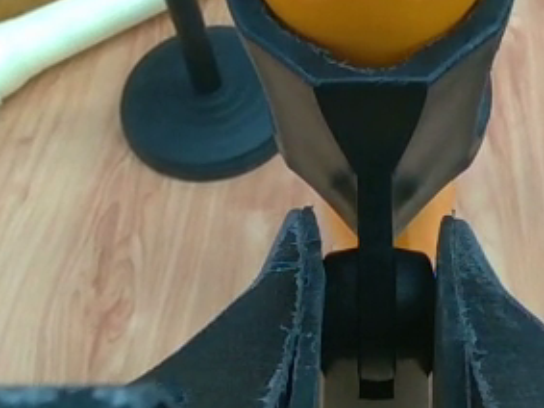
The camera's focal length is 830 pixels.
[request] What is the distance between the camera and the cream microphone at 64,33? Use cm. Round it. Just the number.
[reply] 52
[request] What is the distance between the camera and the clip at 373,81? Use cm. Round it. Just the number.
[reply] 11
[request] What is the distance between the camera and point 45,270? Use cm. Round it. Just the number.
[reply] 47
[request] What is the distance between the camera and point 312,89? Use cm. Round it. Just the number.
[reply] 11
